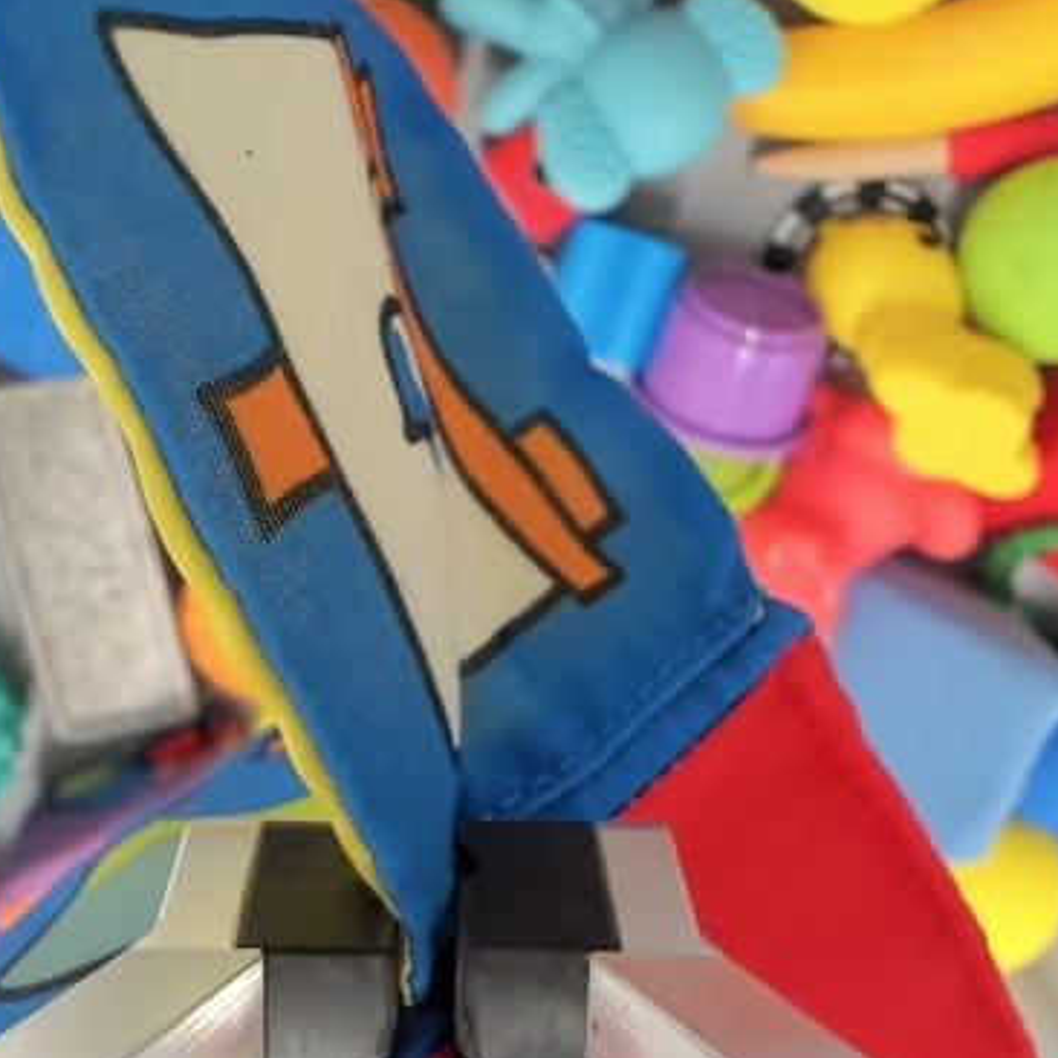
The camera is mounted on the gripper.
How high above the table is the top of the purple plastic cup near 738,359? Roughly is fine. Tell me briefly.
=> Its top is 24 millimeters up.
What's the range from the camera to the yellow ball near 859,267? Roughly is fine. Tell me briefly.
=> I'd say 446 millimeters.
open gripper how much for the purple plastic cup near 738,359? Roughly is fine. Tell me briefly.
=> Something like 48 millimeters.
